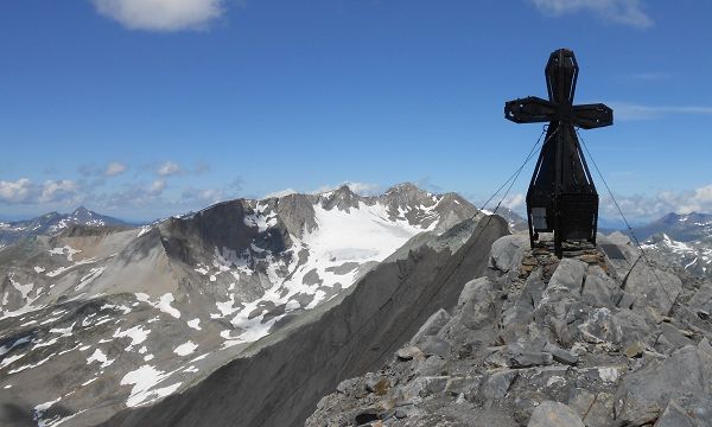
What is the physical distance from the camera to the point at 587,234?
1994cm

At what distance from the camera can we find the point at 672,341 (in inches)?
646

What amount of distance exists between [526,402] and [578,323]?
428cm

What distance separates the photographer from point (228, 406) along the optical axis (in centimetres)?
7169

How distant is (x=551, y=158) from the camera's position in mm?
20750

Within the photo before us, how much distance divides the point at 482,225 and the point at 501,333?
180ft

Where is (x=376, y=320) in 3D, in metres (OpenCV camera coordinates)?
(2.23, 11.55, 60.31)

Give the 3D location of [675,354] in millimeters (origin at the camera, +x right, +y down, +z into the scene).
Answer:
(7001, 3078, 12281)

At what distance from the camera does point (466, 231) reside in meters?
79.4

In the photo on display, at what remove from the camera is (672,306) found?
20406mm

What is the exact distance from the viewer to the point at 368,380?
1806 centimetres

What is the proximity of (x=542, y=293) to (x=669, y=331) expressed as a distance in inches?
152

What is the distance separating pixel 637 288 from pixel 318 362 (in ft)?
172

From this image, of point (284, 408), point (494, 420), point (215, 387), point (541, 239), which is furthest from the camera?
point (215, 387)

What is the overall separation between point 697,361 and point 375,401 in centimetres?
812

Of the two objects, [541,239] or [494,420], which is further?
[541,239]

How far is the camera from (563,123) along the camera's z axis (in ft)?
67.5

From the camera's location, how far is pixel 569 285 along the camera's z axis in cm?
1795

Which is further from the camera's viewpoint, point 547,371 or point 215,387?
point 215,387

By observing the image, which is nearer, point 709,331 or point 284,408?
point 709,331

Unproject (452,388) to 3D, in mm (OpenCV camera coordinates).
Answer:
(2453, 4439, 14227)

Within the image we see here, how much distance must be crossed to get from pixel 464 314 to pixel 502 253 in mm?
4918

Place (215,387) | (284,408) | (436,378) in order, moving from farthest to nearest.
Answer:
(215,387), (284,408), (436,378)
